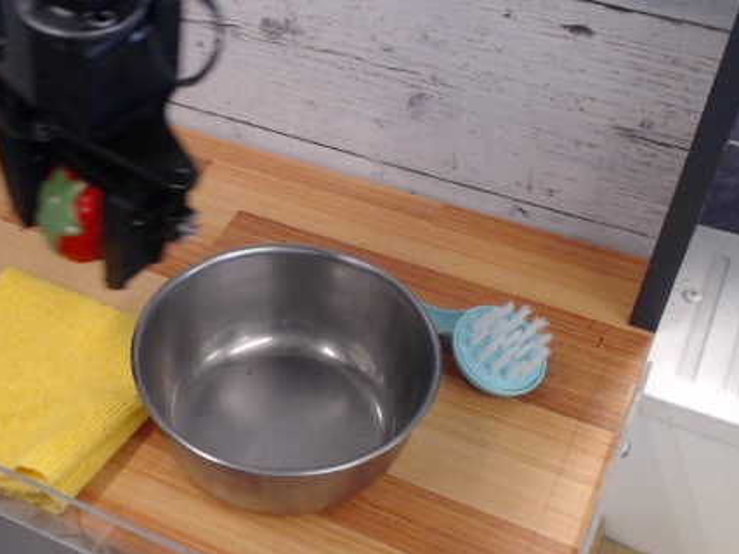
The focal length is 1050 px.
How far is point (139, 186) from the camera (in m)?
0.357
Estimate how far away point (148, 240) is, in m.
0.393
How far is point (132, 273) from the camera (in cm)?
39.8
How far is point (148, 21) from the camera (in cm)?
34.1
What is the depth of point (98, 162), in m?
0.370
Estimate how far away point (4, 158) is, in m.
0.391
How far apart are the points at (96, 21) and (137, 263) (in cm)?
10.5
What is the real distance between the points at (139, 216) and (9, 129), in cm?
6.1
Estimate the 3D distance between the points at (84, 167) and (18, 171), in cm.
3.1
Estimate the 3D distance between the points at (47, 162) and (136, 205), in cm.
6.5
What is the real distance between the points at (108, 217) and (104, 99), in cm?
4.1
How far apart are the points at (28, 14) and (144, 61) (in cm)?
4.7
